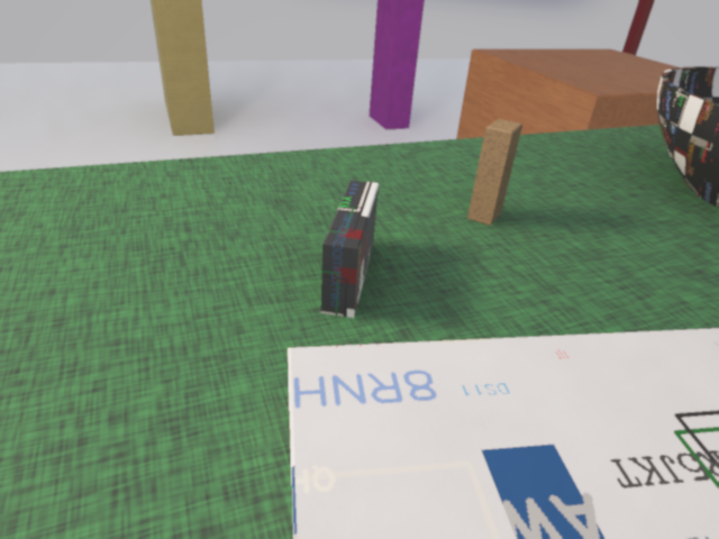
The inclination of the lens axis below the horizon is 33 deg.
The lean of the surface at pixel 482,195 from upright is 0 deg.
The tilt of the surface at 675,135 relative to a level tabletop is 62 deg.
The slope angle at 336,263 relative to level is 90 deg.
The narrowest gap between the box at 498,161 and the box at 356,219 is 7.4 centimeters.
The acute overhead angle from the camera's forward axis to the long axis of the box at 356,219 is 6 deg.
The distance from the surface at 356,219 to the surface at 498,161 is 11.4 centimeters.
